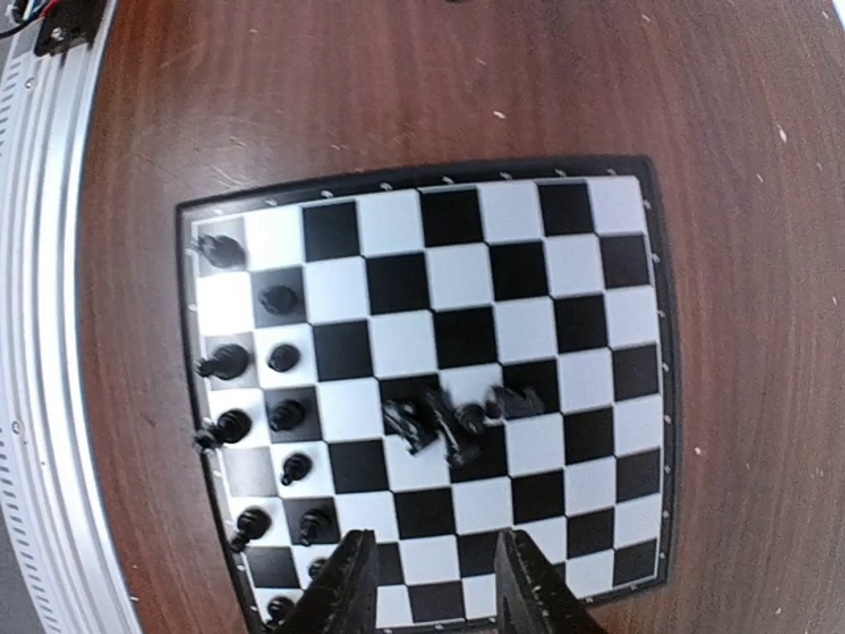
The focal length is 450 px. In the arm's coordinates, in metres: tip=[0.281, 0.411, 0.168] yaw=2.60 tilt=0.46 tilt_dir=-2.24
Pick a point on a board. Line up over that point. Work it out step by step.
Board: at (580, 292)
Where the gripper would land: (420, 434)
Offset right in the image ≈ 0.087 m
Offset up in the image ≈ 0.070 m
Image right, in the arm's axes = (cos(yaw), sin(yaw)) = (cos(2.60), sin(2.60)) = (-0.857, 0.516)
Image up, in the arm's axes = (-sin(yaw), cos(yaw)) = (-0.516, -0.857)
Move = offset right × image right + offset up × image up = 0.087 × (-0.857, 0.516) + 0.070 × (-0.516, -0.857) = (-0.111, -0.015) m
Target = tip + move = (0.281, 0.411) + (-0.111, -0.015) = (0.170, 0.396) m
Length of the move = √((-0.111)² + (-0.015)²) = 0.112 m
Lined up to begin with (within 0.02 m)? 0.112 ≥ 0.02, so no
